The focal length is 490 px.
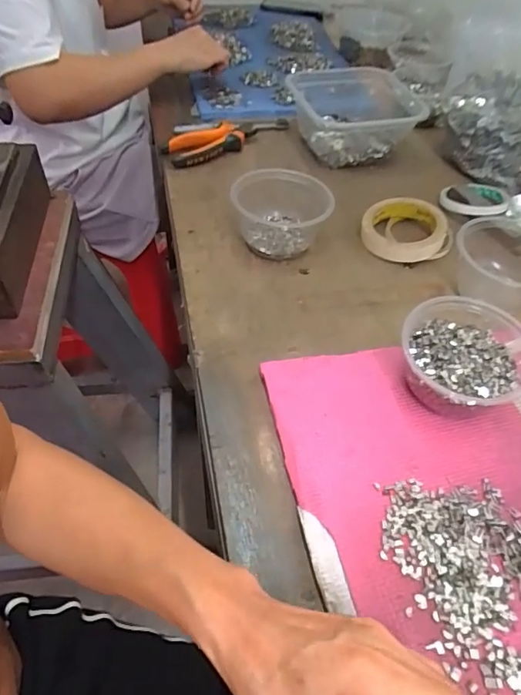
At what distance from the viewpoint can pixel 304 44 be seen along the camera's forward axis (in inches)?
37.55

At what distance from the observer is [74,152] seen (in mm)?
865

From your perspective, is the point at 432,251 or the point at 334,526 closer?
the point at 334,526

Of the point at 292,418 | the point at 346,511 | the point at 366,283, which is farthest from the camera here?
the point at 366,283

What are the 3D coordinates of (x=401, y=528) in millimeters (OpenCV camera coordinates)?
(105, 135, 364)

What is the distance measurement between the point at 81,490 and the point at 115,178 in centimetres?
73.9

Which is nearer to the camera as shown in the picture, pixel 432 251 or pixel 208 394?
pixel 208 394

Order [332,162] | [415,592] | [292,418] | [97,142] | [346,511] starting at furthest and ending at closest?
[97,142] > [332,162] > [292,418] > [346,511] > [415,592]

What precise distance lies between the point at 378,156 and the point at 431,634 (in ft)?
1.984

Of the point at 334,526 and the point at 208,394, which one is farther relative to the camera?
the point at 208,394

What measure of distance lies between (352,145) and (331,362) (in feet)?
1.268

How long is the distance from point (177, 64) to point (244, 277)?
466 millimetres

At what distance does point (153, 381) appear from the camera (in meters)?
1.026

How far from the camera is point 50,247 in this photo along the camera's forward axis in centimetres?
61.9

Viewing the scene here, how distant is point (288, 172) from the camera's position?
1.868 ft

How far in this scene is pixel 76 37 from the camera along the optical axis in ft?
2.494

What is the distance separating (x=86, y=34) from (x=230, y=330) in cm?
60.3

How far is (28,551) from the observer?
328 mm

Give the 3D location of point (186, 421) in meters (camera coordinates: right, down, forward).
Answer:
(-0.185, 0.183, 1.215)

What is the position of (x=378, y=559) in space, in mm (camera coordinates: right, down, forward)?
(85, 152, 351)

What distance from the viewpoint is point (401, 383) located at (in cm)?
44.9

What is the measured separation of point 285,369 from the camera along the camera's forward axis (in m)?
0.457

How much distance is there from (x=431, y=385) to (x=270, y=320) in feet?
0.590
